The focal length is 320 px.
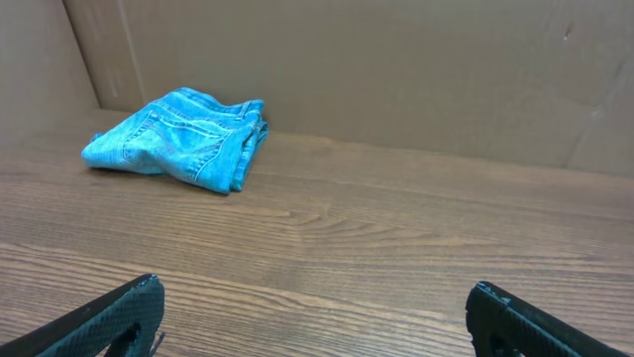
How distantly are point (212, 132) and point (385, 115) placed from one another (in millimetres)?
298

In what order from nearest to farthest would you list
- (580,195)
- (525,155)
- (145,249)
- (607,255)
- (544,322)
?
(544,322) < (145,249) < (607,255) < (580,195) < (525,155)

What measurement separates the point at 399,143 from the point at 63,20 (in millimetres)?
646

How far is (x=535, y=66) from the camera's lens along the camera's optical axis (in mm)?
500

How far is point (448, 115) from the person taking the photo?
0.560m

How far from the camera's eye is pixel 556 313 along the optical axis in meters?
0.299

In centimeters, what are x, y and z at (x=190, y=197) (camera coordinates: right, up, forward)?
(-16.6, -2.4, 41.7)

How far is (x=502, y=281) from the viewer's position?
1.082ft

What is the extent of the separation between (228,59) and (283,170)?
235 mm

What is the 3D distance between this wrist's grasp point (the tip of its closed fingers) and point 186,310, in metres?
0.225

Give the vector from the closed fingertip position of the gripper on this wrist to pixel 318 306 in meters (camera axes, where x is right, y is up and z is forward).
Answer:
(0.001, -0.080, 0.193)

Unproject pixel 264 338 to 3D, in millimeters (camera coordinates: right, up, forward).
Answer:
(-43, -128, 257)

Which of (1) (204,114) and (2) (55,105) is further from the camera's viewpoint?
(2) (55,105)

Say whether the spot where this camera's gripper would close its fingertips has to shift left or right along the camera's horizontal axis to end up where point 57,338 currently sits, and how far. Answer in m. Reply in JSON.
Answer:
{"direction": "left", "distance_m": 0.047}

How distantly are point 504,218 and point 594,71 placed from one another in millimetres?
292

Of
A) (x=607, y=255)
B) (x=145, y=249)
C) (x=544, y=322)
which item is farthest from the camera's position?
(x=607, y=255)

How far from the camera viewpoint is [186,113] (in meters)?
0.522

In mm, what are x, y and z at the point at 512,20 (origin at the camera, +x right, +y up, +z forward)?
(288, 236, 472)

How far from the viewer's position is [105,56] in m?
0.605

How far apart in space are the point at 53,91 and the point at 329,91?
0.494 meters

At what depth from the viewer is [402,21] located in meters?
0.493

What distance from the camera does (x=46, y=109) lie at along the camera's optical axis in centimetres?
56.2

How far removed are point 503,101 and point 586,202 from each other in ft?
0.649

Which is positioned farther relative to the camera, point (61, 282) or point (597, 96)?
point (597, 96)

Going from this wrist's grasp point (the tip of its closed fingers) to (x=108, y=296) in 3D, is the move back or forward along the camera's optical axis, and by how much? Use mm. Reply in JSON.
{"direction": "back", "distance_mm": 19}

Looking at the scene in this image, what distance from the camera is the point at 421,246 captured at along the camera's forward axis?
367mm

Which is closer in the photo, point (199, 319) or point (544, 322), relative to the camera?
point (544, 322)
